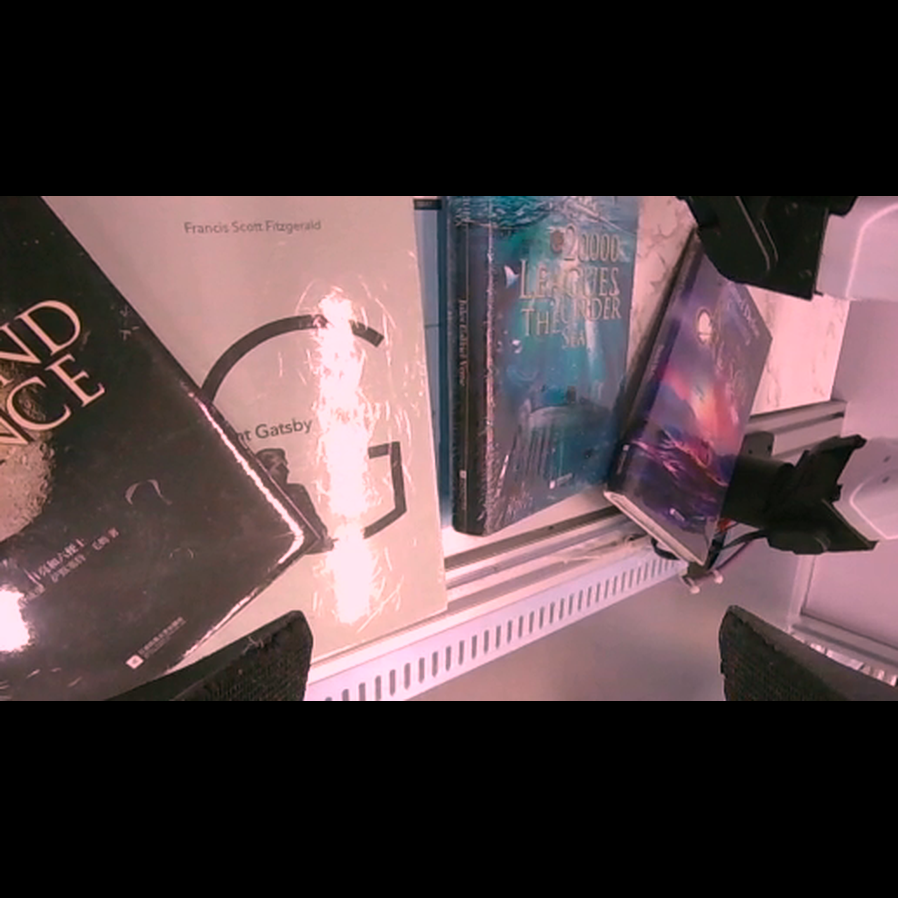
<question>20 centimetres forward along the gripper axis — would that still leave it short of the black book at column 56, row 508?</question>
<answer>Nope</answer>
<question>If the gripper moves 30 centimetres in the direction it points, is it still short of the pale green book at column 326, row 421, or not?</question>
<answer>Nope</answer>
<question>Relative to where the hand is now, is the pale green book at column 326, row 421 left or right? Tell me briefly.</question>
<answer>Left, no doubt.</answer>
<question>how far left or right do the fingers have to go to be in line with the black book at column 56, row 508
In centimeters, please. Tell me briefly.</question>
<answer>Just about 15.3 centimetres left.</answer>
